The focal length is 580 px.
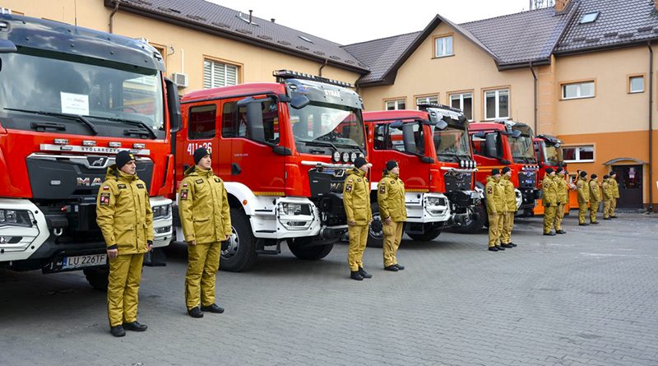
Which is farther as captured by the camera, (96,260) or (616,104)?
(616,104)

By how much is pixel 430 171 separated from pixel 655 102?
15.6 m

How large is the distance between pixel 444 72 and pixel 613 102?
757 centimetres

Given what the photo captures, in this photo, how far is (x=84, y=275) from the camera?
855 cm

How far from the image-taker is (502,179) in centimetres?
1291

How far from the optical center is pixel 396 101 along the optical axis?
29203 mm

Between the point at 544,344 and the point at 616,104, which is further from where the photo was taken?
the point at 616,104

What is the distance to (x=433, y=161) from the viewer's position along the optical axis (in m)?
12.1

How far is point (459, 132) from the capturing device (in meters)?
13.2

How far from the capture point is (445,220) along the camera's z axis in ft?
40.2

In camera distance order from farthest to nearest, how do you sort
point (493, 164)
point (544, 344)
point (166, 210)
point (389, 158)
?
point (493, 164)
point (389, 158)
point (166, 210)
point (544, 344)

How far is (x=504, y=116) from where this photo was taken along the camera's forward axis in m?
26.4

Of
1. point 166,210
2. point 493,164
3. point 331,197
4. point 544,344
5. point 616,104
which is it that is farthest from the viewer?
point 616,104

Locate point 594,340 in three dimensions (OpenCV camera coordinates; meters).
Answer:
(2.54, 1.51, 5.56)

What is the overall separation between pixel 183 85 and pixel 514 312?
14141 mm

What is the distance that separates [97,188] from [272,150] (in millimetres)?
3077

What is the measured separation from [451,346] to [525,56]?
22.6 meters

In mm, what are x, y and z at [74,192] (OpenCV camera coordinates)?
(-2666, 103, 6074)

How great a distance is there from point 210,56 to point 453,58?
12.4m

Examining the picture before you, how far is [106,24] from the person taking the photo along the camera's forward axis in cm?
1711

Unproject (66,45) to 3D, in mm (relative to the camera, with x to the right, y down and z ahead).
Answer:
(-2843, -1486, 6273)

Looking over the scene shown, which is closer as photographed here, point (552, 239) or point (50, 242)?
point (50, 242)

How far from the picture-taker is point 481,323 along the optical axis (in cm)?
619
